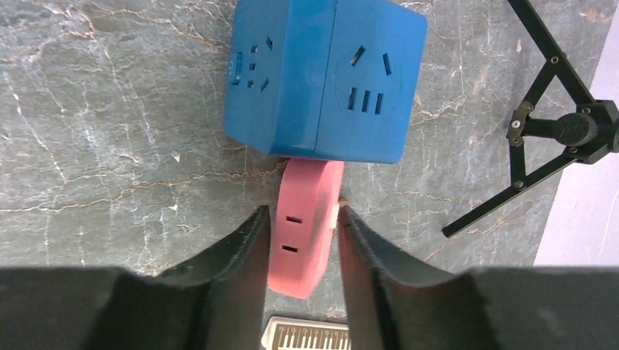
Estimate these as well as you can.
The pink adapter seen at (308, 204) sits twenty-three millimetres from the gripper's fingertips.
